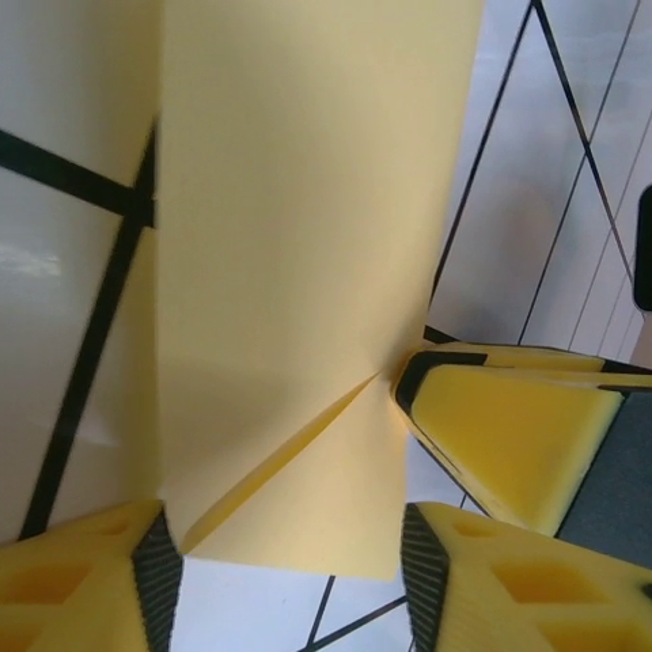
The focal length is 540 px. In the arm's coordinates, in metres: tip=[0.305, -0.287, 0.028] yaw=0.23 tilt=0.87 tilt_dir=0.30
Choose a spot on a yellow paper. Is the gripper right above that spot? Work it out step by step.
Yellow paper: at (300, 272)
Going straight down, the gripper lands at: (220, 480)
Gap right in the picture ≈ 0.023 m
Gap up in the picture ≈ 0.037 m
Picture right, in the arm's axes = (cos(yaw), sin(yaw)) = (cos(0.23), sin(0.23)) = (0.974, 0.228)
Picture up, in the arm's axes = (-sin(yaw), cos(yaw)) = (-0.228, 0.974)
Move = gap right * picture right + gap up * picture up = 0.023 * (0.974, 0.228) + 0.037 * (-0.228, 0.974) = (0.014, 0.041) m
New position = tip + move = (0.305, -0.287) + (0.014, 0.041) = (0.319, -0.246) m
Length of the move = sqrt(0.014^2 + 0.041^2) = 0.043 m
Lined up (within 0.02 m)? 0.043 >= 0.02, so no
